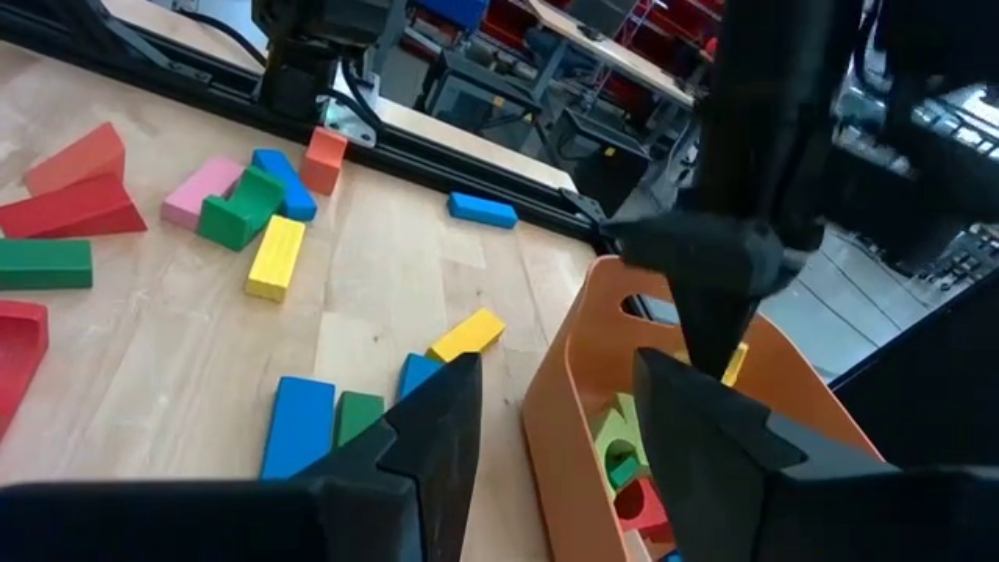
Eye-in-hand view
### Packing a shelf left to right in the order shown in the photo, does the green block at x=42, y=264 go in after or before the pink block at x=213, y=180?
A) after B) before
B

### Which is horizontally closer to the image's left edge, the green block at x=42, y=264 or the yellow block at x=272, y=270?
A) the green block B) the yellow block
A

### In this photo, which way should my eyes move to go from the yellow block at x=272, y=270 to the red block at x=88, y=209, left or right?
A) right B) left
B

